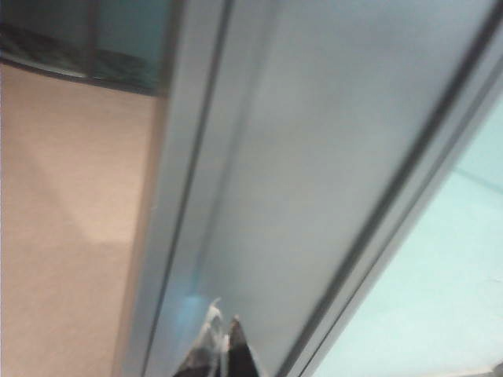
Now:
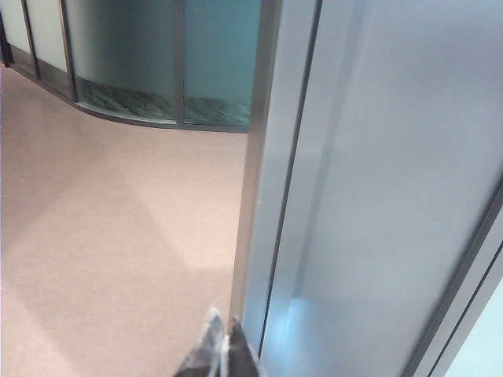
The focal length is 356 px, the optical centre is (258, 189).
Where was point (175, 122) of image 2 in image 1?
[83, 76]
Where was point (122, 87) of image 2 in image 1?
[21, 27]
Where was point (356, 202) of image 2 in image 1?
[253, 210]
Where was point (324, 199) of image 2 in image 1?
[223, 207]
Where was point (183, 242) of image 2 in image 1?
[84, 212]
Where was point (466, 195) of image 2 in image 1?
[351, 208]
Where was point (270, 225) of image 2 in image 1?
[166, 230]
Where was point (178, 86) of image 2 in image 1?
[90, 35]
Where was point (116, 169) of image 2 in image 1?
[8, 122]
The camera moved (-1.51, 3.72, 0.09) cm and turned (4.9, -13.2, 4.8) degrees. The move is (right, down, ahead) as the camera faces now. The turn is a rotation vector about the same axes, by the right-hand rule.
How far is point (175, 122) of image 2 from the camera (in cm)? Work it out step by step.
Match in image 1: (83, 76)
Lens distortion: small
Corrected for the turn = (83, 76) rotated by (-4.9, 13.2, -4.8) degrees = (172, 127)
Parallax in y = 127 − 122 = 5 px, too small to triangulate
Depth ≈ 296.9 cm
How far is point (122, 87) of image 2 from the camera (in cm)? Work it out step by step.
Match in image 1: (21, 27)
Lens distortion: small
Corrected for the turn = (21, 27) rotated by (-4.9, 13.2, -4.8) degrees = (121, 92)
Parallax in y = 92 − 87 = 5 px, too small to triangulate
Depth ≈ 286.6 cm
